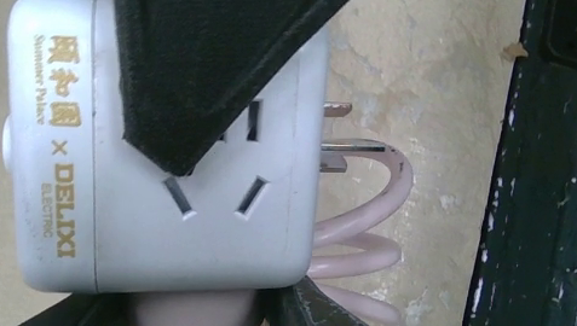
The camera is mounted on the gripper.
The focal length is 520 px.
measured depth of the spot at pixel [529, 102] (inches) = 13.6
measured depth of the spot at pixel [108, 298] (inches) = 4.1
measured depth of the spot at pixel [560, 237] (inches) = 12.8
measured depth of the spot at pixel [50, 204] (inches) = 3.5
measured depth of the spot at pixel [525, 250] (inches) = 12.7
